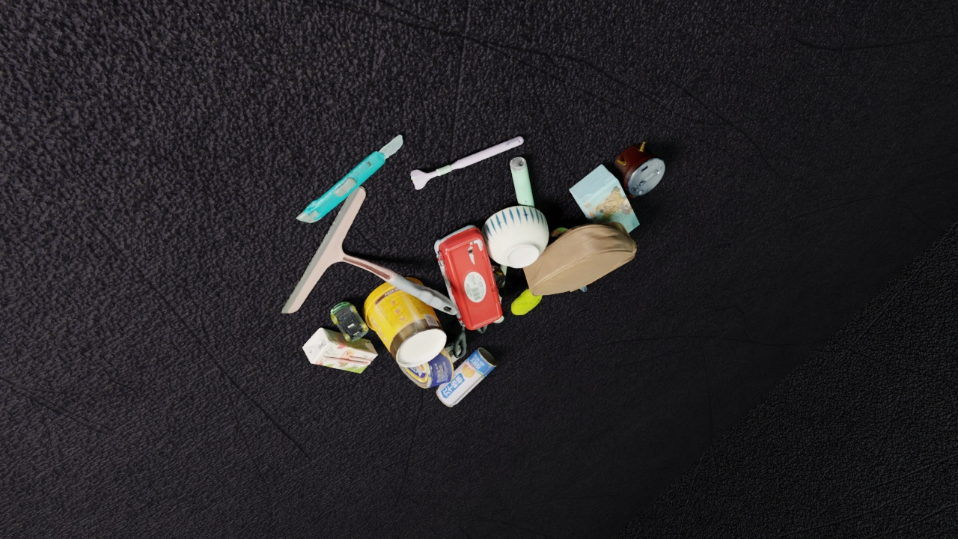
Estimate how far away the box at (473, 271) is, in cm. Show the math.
Edges: (454, 231), (485, 327)
Actual size across the view ≈ 17.3 cm
Size in pixels = √((485 − 454)² + (327 − 231)²) = 101 px
Focal length ≈ 690 px
Distance = focal length × actual size / size in pixels = 690 × 17.3 / 101 = 118.2 cm
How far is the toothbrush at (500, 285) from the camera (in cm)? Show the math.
Edges: (500, 266), (500, 322)
Actual size across the view ≈ 10.8 cm
Size in pixels = 322 − 266 = 56 px
Distance = focal length × actual size / size in pixels = 690 × 10.8 / 56 = 133.1 cm
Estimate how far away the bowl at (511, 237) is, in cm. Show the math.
Edges: (482, 234), (549, 234)
Actual size across the view ≈ 11.3 cm
Size in pixels = 549 − 482 = 67 px
Distance = focal length × actual size / size in pixels = 690 × 11.3 / 67 = 116.4 cm
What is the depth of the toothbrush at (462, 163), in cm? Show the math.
Edges: (412, 183), (519, 136)
Actual size across the view ≈ 17.5 cm
Size in pixels = √((519 − 412)² + (183 − 136)²) = 117 px
Distance = focal length × actual size / size in pixels = 690 × 17.5 / 117 = 103.2 cm
